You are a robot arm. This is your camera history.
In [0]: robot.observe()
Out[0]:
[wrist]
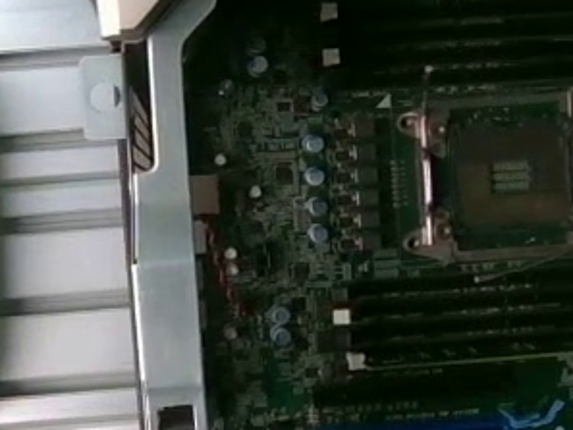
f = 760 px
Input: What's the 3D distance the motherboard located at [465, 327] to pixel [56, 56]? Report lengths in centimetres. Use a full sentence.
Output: The distance of the motherboard located at [465, 327] from pixel [56, 56] is about 23.2 cm.
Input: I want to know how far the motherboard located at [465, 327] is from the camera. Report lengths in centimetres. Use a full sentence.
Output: From the lens, the motherboard located at [465, 327] is about 36.2 cm away.
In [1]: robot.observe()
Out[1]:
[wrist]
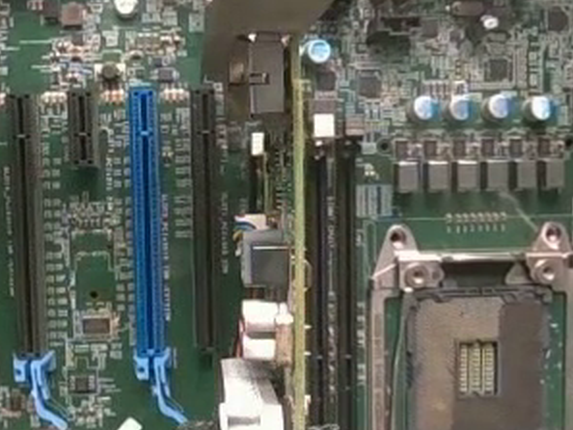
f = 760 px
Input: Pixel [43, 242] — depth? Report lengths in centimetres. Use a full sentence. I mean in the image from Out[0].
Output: The camera sees pixel [43, 242] at a depth of 36.0 cm.
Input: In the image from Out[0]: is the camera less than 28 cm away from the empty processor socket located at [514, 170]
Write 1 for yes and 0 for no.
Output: 0
